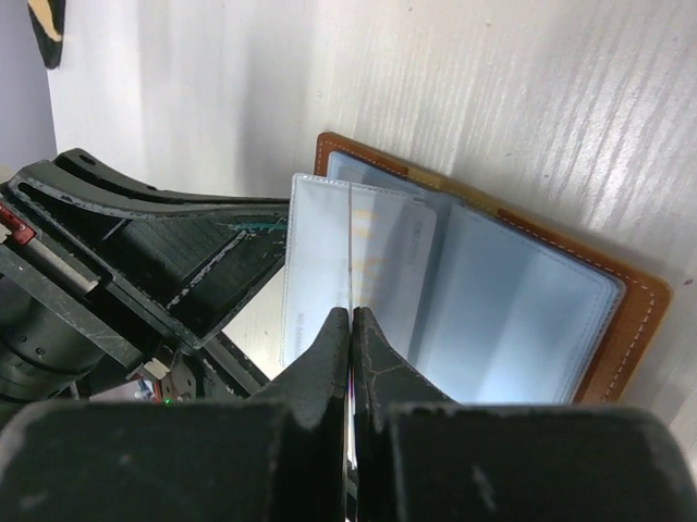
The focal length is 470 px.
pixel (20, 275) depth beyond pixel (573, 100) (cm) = 4.2
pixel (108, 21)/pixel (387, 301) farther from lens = pixel (108, 21)
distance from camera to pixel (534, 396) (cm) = 15.6
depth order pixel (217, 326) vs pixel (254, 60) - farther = pixel (254, 60)
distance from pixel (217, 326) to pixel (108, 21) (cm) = 30.9
